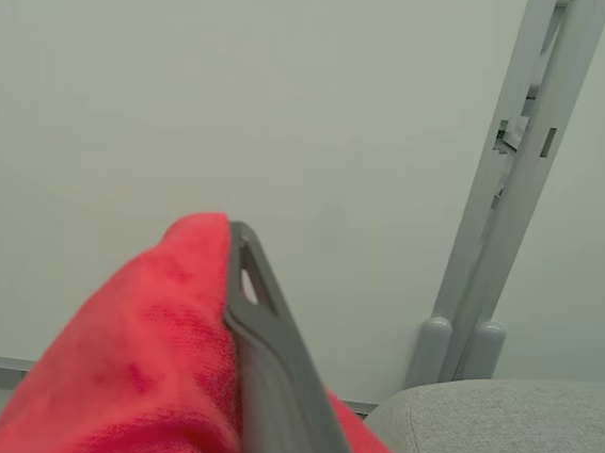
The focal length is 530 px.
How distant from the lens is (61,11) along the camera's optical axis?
52.0cm

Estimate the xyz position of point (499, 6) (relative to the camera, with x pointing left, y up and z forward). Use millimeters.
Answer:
(-206, 233, 581)

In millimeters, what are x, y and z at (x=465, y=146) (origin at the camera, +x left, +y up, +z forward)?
(-185, 93, 643)

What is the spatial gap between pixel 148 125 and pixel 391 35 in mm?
287

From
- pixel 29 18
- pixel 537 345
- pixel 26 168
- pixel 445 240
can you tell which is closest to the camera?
pixel 29 18

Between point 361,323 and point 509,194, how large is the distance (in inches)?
9.57

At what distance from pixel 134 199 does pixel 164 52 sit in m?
0.184

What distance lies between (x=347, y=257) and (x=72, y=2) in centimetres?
44.6

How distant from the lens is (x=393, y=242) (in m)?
0.685

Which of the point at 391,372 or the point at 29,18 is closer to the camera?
the point at 29,18

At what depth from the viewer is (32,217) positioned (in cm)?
62.1

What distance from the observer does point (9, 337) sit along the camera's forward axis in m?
0.694

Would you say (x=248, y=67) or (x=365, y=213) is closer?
(x=248, y=67)

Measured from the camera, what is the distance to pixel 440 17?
1.898ft

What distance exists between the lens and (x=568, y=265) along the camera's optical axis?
721 mm

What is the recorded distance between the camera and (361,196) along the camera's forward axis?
655 mm

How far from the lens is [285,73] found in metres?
0.582

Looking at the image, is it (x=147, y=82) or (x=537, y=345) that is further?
(x=537, y=345)

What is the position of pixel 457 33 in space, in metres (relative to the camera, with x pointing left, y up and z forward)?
(-0.164, 0.208, 0.588)

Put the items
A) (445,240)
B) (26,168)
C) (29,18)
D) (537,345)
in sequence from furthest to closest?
(537,345)
(445,240)
(26,168)
(29,18)

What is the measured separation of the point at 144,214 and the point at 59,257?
0.134 m

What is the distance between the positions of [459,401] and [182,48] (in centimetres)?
43.0

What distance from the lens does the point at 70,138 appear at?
1.912 feet
